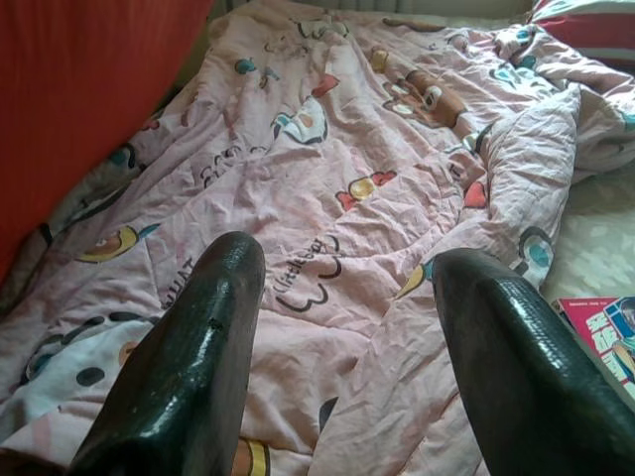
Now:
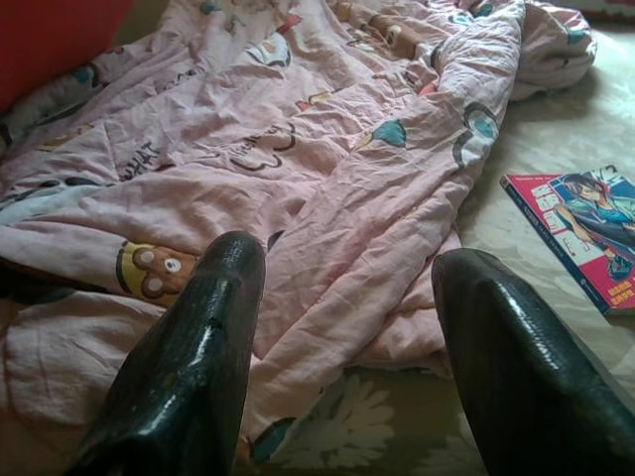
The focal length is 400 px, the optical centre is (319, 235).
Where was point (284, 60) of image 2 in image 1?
[321, 135]
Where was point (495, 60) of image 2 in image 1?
[550, 169]
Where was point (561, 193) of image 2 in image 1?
[618, 326]
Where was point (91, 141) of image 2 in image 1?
[133, 263]
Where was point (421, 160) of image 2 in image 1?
hidden
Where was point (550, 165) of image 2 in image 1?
[604, 279]
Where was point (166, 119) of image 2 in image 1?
[206, 227]
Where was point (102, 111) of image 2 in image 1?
[141, 206]
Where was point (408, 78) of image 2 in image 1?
[453, 171]
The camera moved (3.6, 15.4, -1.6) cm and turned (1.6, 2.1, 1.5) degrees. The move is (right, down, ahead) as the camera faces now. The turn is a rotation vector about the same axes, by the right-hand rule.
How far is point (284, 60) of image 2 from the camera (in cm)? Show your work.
Match in image 1: (321, 135)
Lens distortion: small
With the camera's turn undone = (321, 135) rotated by (-1.6, -2.1, -1.5) degrees = (304, 147)
Disparity in y = 147 - 60 = 87 px
Pixels from centre = 147 - 235 = -88 px
Depth = (focal length * move down - pixels from centre * move ahead) / disparity = (400 * 15.4 - (-88) * (-1.6)) / 87 = (6160 - 140.8) / 87 = 6019.2 / 87 = 69.2 cm
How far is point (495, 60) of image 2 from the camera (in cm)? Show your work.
Match in image 1: (550, 169)
Lens distortion: small
With the camera's turn undone = (550, 169) rotated by (-1.6, -2.1, -1.5) degrees = (528, 176)
Disparity in y = 176 - 60 = 116 px
Pixels from centre = 176 - 235 = -59 px
Depth = (focal length * move down - pixels from centre * move ahead) / disparity = (400 * 15.4 - (-59) * (-1.6)) / 116 = (6160 - 94.4) / 116 = 6065.6 / 116 = 52.3 cm
